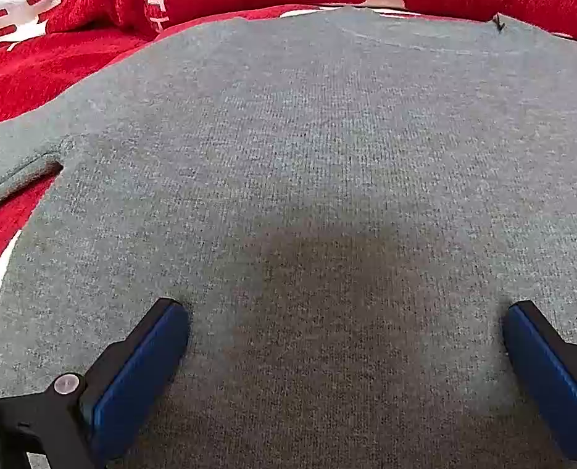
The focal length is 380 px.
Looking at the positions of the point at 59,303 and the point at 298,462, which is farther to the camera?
the point at 59,303

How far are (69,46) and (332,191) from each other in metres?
0.398

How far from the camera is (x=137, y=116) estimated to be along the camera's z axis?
7.38 inches

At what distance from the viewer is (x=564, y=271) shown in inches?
4.22

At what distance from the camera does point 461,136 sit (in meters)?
0.156

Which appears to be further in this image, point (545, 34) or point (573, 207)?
point (545, 34)

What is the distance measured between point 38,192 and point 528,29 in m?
0.373

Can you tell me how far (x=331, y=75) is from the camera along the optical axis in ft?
0.656

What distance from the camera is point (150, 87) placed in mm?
209

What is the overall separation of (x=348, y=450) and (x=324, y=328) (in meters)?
0.036

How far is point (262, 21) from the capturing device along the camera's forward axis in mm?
266

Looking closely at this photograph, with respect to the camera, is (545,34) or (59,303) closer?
(59,303)

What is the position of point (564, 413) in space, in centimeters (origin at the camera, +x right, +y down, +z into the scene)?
(5.9, 4.3, 6.2)

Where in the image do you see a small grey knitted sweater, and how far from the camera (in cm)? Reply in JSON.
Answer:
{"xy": [341, 155], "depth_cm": 15.4}

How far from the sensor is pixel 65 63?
0.317m

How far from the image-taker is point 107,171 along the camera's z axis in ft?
0.491

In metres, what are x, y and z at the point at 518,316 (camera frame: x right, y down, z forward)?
(0.064, 0.025, 0.092)

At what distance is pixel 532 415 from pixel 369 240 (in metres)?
0.078
